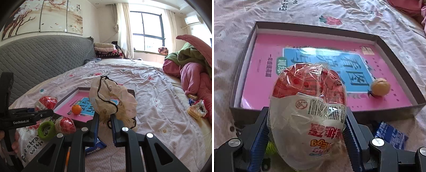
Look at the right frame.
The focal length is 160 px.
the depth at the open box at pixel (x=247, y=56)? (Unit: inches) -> 9.9in
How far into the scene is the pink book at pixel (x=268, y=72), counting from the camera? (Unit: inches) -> 10.1in
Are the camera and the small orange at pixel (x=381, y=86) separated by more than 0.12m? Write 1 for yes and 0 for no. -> 1
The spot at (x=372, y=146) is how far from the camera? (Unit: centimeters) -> 7.9cm
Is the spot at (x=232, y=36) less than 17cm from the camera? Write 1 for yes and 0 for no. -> 0
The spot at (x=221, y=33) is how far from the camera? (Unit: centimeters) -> 27.9cm
